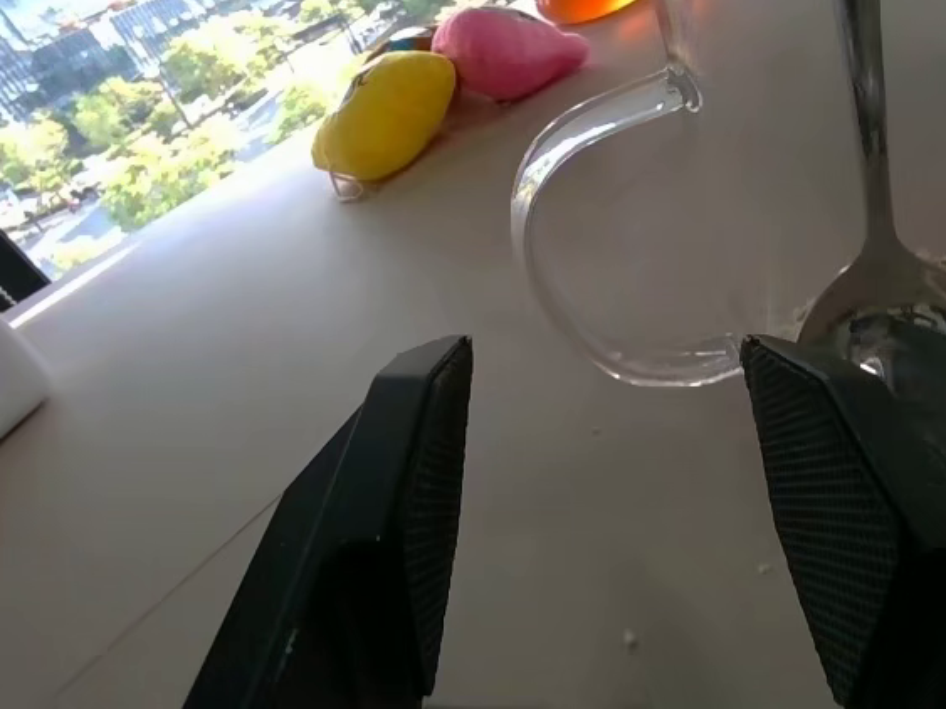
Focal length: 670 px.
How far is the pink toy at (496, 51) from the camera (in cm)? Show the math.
Physical size ≈ 8.1 cm
Edges: (439, 28), (561, 77)
Size in pixels = √((561 - 439)² + (77 - 28)²) = 131 px
Depth = focal length × physical size / size in pixels = 670 × 8.1 / 131 = 41.4 cm
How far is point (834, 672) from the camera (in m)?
0.071
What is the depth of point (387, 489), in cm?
6.3
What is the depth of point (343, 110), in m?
0.372
